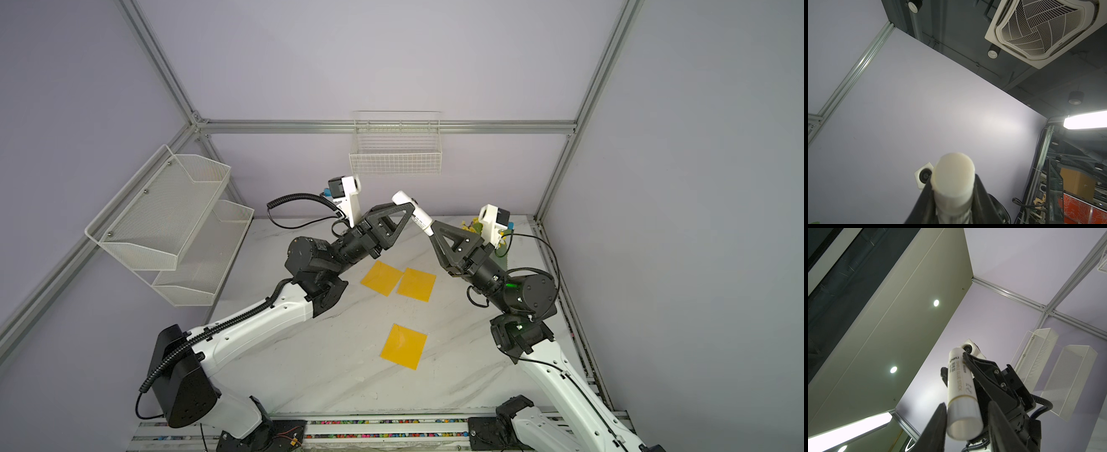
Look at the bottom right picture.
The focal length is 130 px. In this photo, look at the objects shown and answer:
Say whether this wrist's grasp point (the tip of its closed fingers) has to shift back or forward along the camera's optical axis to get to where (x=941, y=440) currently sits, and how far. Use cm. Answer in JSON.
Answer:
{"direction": "back", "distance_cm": 1.7}

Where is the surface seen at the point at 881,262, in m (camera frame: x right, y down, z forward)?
(-0.959, -0.925, 1.651)

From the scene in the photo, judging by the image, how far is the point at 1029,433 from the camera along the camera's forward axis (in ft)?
0.705

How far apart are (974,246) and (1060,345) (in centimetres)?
73.0

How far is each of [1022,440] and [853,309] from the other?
6.766ft

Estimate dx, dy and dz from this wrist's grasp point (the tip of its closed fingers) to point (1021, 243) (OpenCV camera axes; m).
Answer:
(0.267, -0.439, 0.418)

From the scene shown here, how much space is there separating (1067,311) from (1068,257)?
333mm

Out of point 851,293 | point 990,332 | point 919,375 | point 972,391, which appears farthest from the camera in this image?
point 851,293

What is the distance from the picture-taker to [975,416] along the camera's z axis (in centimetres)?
8.4

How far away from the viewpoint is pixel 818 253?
1077mm

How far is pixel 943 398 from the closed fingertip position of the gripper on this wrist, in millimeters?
791

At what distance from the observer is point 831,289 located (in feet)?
4.669

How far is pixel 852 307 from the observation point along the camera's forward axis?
1.630 metres

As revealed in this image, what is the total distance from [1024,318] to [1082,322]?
0.311 meters

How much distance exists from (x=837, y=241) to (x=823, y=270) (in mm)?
258

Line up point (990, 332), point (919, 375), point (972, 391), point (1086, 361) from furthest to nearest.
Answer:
1. point (919, 375)
2. point (990, 332)
3. point (1086, 361)
4. point (972, 391)

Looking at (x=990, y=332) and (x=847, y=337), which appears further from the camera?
(x=847, y=337)

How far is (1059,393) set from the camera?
2.008 feet

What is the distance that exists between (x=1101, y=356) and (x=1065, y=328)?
0.704 ft

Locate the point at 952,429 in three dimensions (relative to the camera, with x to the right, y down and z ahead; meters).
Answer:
(-0.003, 0.055, 0.085)

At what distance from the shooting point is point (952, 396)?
0.099 meters

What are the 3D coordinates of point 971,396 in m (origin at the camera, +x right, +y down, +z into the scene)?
(0.011, 0.040, 0.096)

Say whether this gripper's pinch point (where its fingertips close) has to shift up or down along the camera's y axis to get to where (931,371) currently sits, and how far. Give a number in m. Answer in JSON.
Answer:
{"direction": "down", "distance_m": 0.153}

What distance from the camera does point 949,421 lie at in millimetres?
85

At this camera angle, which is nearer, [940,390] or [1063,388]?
[1063,388]

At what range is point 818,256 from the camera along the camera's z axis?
1.082 metres
